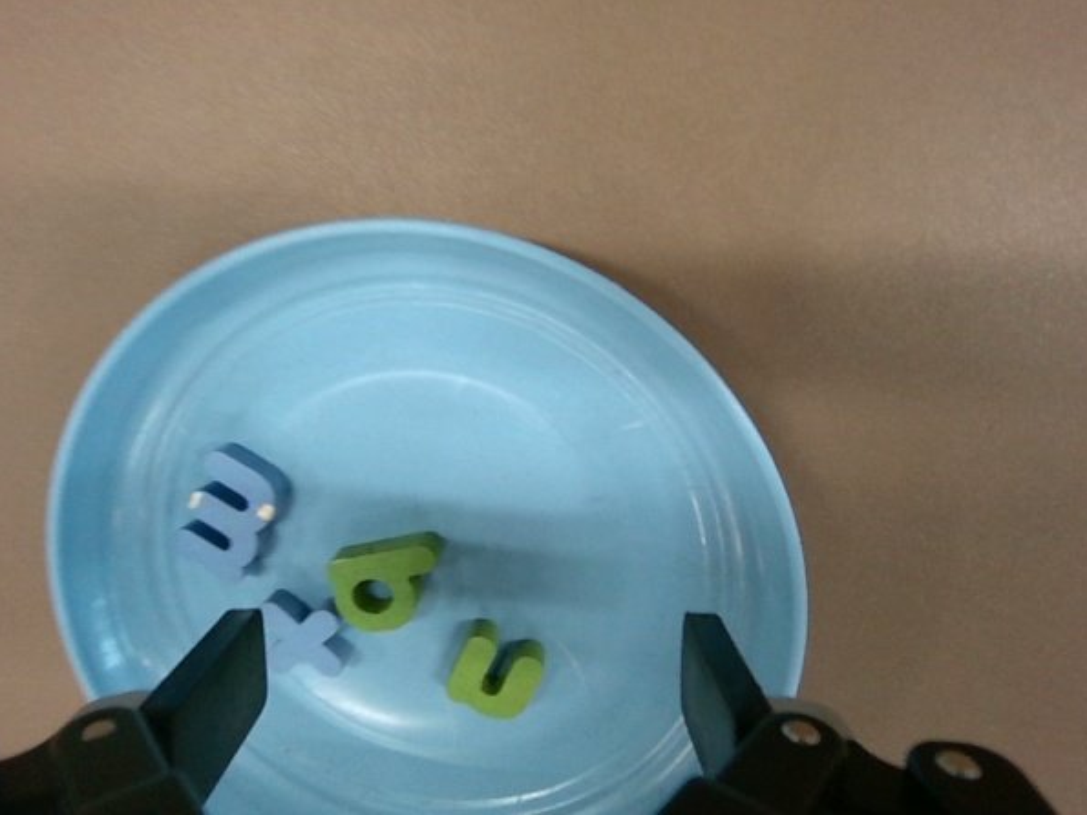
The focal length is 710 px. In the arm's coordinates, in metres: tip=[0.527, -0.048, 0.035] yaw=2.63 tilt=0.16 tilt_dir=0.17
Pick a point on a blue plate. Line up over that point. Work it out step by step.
Blue plate: at (452, 381)
Spot straight below the gripper: (497, 577)
Gap right in the picture: about -0.010 m
Gap up in the picture: about 0.057 m
Picture right, in the arm's axes = (cos(yaw), sin(yaw)) = (cos(2.63), sin(2.63)) = (-0.872, 0.490)
Picture up, in the arm's axes = (-sin(yaw), cos(yaw)) = (-0.490, -0.872)
Move = gap right * picture right + gap up * picture up = -0.010 * (-0.872, 0.490) + 0.057 * (-0.490, -0.872) = (-0.019, -0.055) m
Target = tip + move = (0.527, -0.048) + (-0.019, -0.055) = (0.508, -0.103) m
Length of the move = sqrt((-0.019)^2 + (-0.055)^2) = 0.058 m
Lined up to begin with (within 0.02 m)? 0.058 >= 0.02, so no
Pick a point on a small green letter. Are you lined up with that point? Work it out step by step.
Small green letter: at (391, 563)
Spot straight below the gripper: (497, 577)
Gap right in the picture: about -0.027 m
Gap up in the picture: about 0.008 m
Picture right, in the arm's axes = (cos(yaw), sin(yaw)) = (cos(2.63), sin(2.63)) = (-0.872, 0.490)
Picture up, in the arm's axes = (-sin(yaw), cos(yaw)) = (-0.490, -0.872)
Move = gap right * picture right + gap up * picture up = -0.027 * (-0.872, 0.490) + 0.008 * (-0.490, -0.872) = (0.020, -0.020) m
Target = tip + move = (0.527, -0.048) + (0.020, -0.020) = (0.547, -0.068) m
Length of the move = sqrt(0.020^2 + (-0.020)^2) = 0.028 m
Lined up (within 0.02 m)? 0.028 >= 0.02, so no
